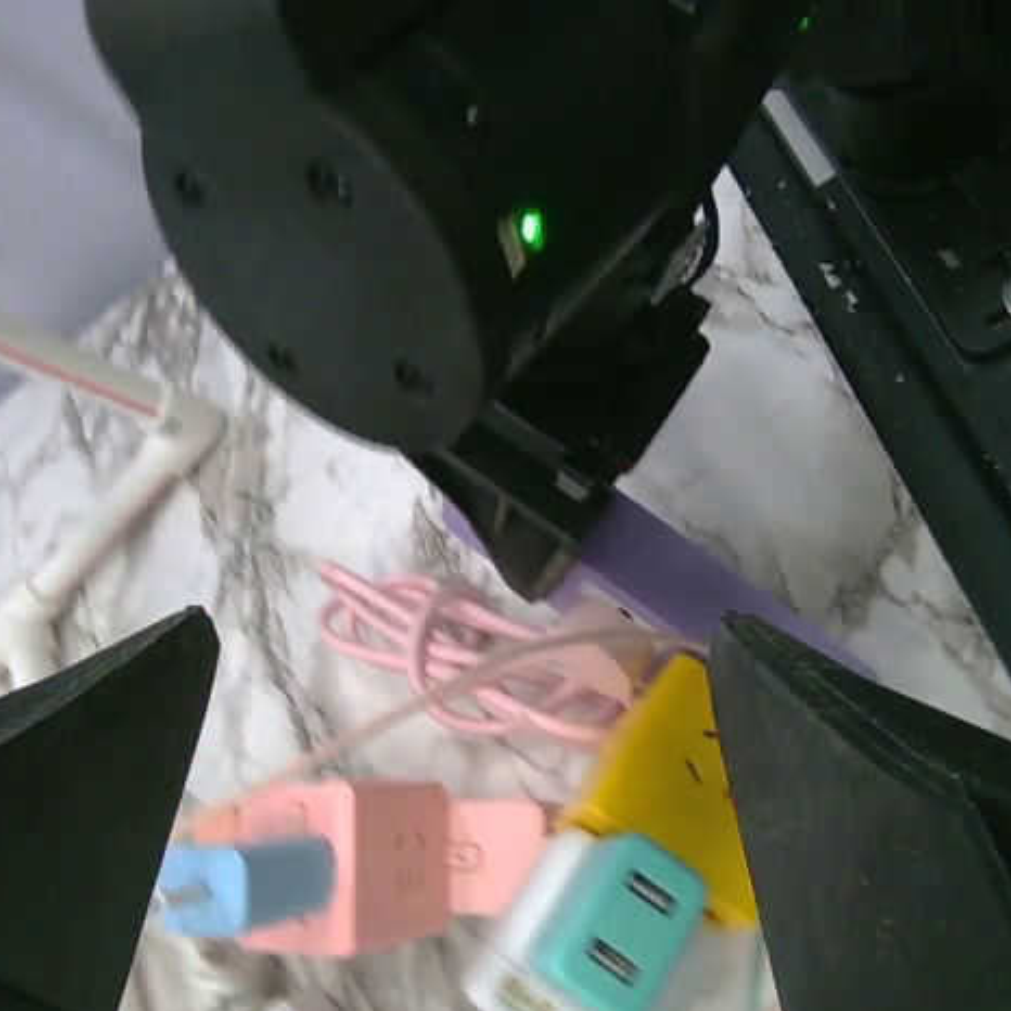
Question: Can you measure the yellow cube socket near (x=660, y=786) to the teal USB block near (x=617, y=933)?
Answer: Approximately 0.046 meters

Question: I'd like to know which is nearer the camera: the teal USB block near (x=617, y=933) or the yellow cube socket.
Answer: The teal USB block

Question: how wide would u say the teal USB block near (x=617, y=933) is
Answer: Approximately 0.031 meters

